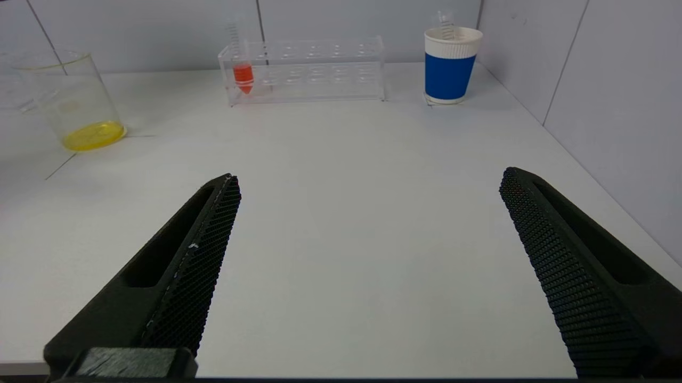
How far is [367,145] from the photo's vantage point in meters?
0.420

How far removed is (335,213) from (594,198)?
0.249 metres

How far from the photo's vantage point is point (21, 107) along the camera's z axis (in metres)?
0.544

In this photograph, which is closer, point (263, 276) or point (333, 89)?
point (263, 276)

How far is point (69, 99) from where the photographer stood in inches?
15.62

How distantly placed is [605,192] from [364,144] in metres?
0.254

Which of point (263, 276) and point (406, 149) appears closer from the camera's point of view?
point (263, 276)

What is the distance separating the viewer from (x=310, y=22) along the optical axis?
629 millimetres

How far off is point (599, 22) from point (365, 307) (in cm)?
36.1

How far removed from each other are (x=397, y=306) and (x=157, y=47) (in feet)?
2.196

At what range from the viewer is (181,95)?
22.52 inches

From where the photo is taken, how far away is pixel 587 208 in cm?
32.2

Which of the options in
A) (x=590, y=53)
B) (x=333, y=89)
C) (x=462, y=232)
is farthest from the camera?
(x=333, y=89)

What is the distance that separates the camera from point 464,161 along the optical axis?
387 mm

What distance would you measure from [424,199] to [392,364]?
16.8 centimetres

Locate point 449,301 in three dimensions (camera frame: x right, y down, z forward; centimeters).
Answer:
(7.6, 7.5, 24.7)

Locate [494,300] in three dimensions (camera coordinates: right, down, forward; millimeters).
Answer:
(108, 75, 246)

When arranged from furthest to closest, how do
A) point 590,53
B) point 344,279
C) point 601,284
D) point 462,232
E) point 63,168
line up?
1. point 63,168
2. point 590,53
3. point 462,232
4. point 344,279
5. point 601,284

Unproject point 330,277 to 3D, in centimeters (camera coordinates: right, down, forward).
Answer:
(-1.0, 6.3, 26.7)

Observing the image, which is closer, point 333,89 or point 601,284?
point 601,284

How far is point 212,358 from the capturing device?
0.220 m

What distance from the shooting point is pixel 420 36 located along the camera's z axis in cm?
64.7

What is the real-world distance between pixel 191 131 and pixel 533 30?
47.8 cm
